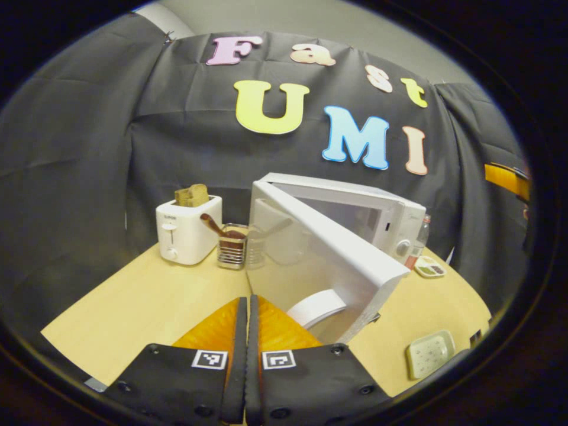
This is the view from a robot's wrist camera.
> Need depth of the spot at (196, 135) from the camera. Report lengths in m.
Roughly 0.728m.
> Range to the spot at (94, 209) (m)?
Roughly 0.474m.
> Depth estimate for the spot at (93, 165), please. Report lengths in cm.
Roughly 43.7cm.
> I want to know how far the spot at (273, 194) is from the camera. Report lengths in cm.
Roughly 29.2cm.
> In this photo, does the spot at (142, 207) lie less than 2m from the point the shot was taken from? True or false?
True.
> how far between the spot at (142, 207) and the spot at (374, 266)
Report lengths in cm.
Roughly 100.8cm.
